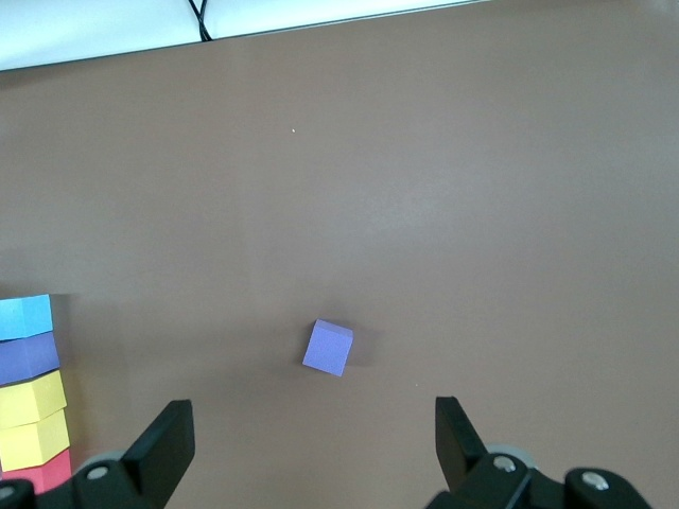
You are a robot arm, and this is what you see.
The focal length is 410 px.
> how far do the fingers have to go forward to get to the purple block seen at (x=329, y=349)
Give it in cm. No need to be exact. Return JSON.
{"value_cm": 42}
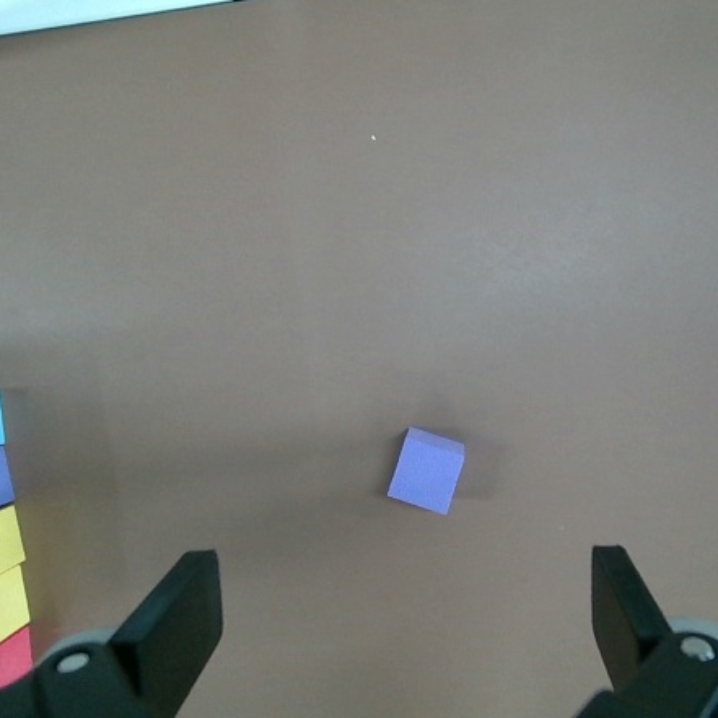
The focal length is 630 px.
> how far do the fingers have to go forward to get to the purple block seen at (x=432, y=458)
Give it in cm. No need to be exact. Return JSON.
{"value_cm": 42}
